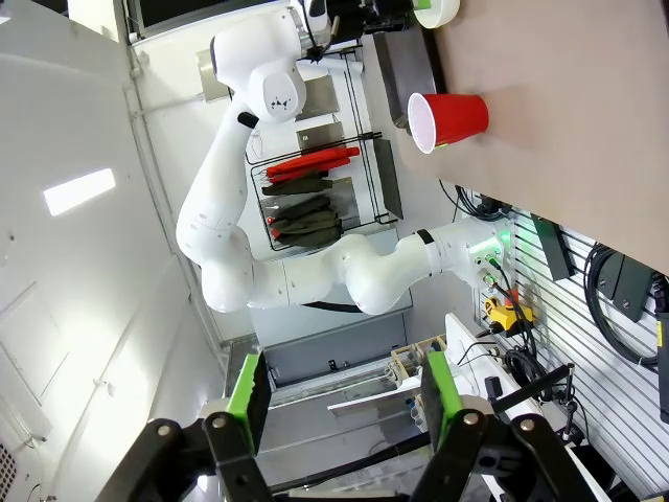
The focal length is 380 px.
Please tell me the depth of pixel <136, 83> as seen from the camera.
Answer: 3.01m
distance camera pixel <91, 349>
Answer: 1.80m
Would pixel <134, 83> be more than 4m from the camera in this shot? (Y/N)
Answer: N
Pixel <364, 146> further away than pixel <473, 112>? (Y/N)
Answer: Y
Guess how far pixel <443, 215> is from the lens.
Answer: 2.66m
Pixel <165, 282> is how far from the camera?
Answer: 3.10m
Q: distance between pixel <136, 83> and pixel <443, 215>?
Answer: 3.04m
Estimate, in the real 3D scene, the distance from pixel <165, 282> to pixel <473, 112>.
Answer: 3.12m
